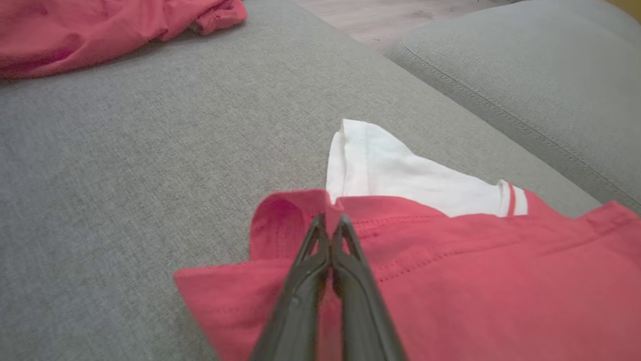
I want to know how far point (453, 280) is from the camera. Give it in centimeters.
about 9.6cm
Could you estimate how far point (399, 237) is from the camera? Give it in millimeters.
about 107mm
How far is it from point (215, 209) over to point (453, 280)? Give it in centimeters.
about 11.1cm
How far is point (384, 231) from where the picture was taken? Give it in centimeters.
about 11.0cm
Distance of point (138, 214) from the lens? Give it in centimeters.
about 12.4cm
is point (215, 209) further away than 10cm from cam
yes
